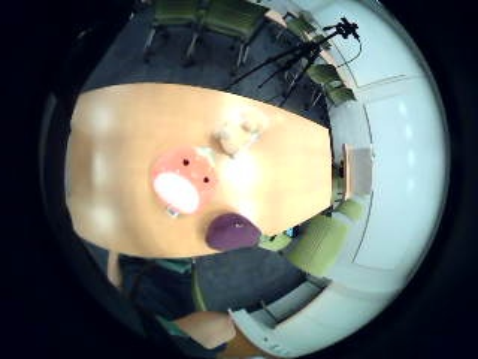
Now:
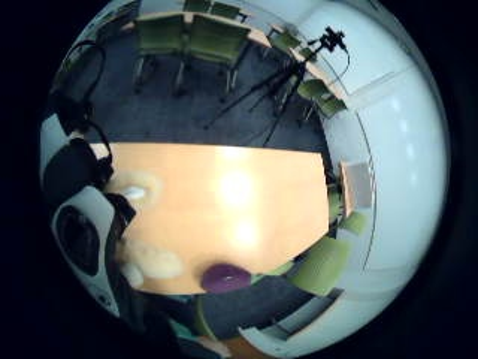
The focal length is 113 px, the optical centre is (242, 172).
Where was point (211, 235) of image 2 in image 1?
[221, 180]
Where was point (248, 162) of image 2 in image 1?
[263, 115]
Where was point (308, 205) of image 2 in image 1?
[314, 173]
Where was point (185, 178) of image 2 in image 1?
[201, 117]
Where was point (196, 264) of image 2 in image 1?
[200, 214]
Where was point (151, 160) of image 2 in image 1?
[168, 98]
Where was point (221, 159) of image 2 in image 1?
[238, 106]
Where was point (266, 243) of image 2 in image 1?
[274, 200]
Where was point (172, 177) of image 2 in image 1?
[188, 114]
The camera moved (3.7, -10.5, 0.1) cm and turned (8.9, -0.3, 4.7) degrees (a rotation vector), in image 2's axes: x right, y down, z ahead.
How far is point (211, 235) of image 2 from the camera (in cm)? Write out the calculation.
In image 1: (221, 180)
Lens distortion: too large to triangulate
Estimated depth ~ 28.0 cm
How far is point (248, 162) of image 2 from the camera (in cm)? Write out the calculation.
In image 1: (263, 115)
Lens distortion: too large to triangulate
Estimated depth ~ 36.7 cm
